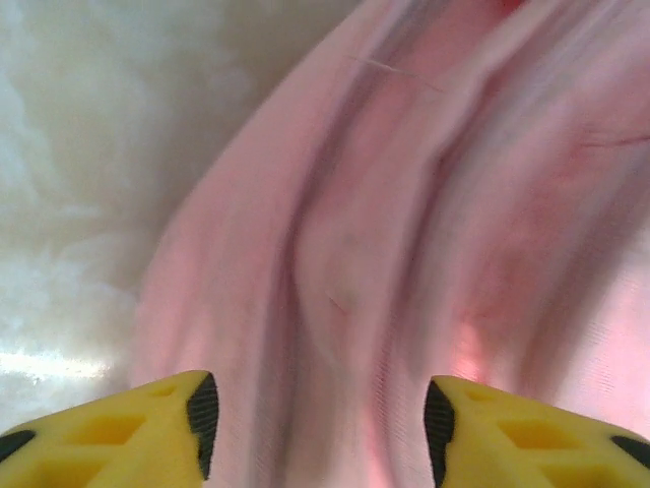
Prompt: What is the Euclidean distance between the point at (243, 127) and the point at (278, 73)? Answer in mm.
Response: About 32 mm, straight-line.

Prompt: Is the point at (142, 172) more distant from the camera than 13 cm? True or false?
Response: true

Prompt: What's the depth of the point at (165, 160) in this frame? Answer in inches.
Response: Around 7.0 in.

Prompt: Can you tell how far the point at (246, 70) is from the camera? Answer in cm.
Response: 18.3 cm.

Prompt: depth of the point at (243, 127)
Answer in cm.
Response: 19.1 cm, roughly.

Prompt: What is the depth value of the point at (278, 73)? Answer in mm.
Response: Roughly 192 mm from the viewpoint.

